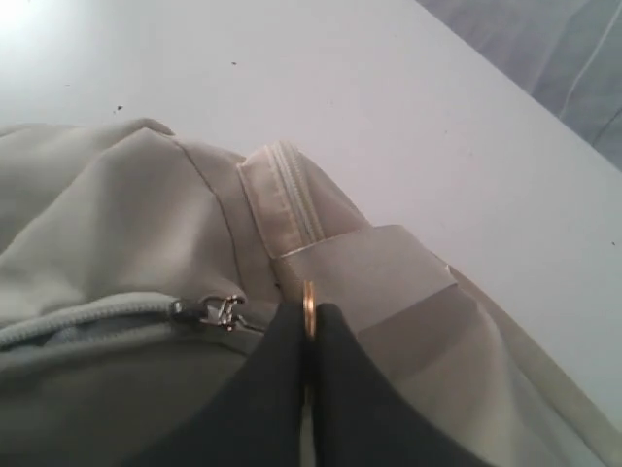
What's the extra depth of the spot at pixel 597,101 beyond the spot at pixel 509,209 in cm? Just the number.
7.6
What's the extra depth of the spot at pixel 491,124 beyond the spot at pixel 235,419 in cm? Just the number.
31.0
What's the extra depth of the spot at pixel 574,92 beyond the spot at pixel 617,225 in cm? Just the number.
9.6
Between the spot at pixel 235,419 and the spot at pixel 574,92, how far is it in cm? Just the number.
45.9
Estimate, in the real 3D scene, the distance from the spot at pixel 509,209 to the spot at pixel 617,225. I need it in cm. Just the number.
7.2
